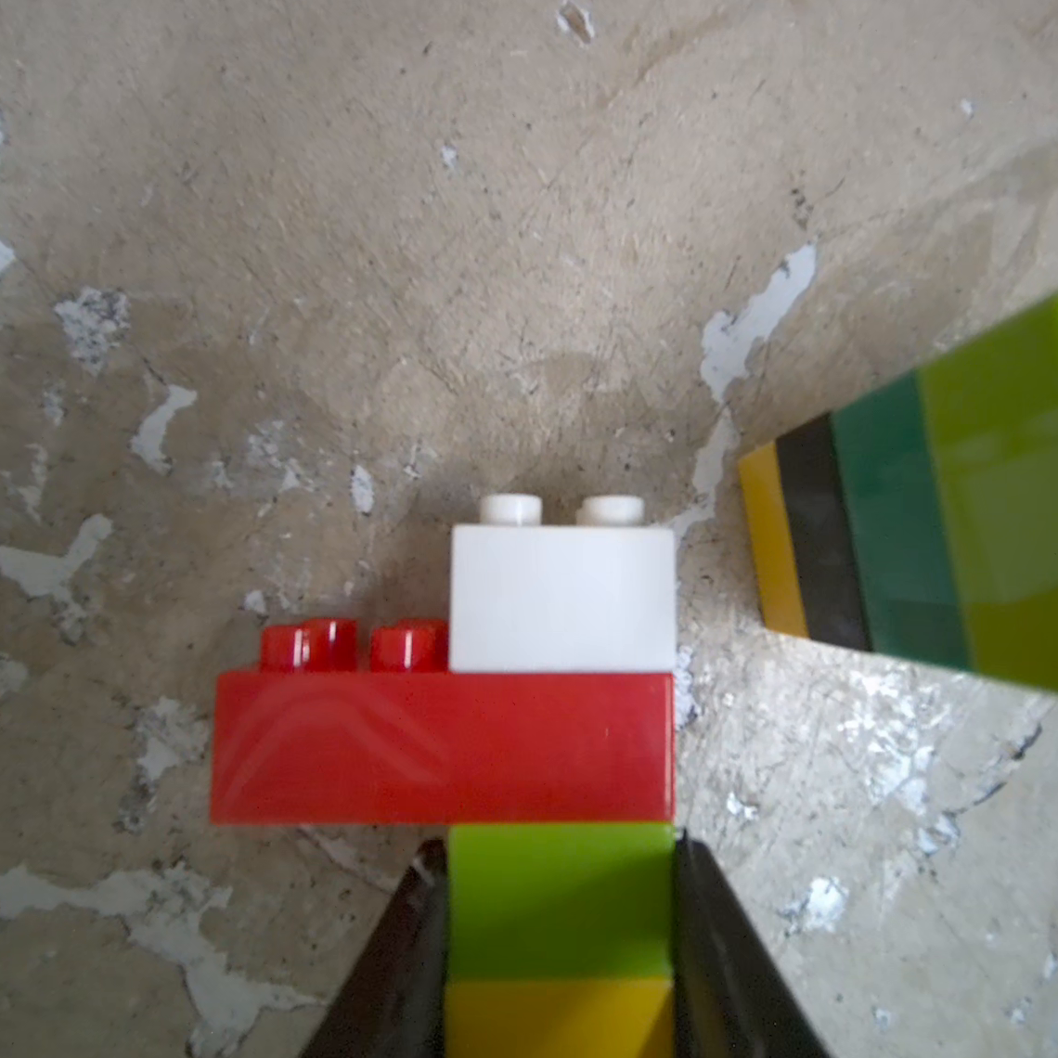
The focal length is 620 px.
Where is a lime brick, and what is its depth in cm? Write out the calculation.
Pixel: (561, 893)
Edge pixels: (451, 901), (672, 901)
Span in pixels = 672 - 451 = 221 px
Actual span ≈ 3.0 cm
Distance = focal length * actual span / span in pixels = 620 * 3.0 / 221 = 8.4 cm
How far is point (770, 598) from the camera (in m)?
0.116
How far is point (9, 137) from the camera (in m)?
0.121
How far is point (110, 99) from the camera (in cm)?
12.2
